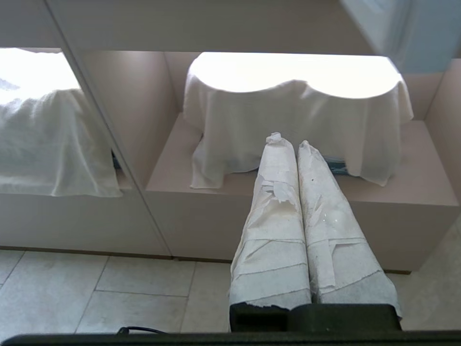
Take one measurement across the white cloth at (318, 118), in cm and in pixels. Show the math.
Real span ≈ 59.4 cm
Edges: (187, 120), (411, 117)
Span in the image = sqrt((411 - 187)^2 + (120 - 117)^2) = 224 px
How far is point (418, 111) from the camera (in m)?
1.007
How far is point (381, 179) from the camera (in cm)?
82.5
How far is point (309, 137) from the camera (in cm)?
75.8
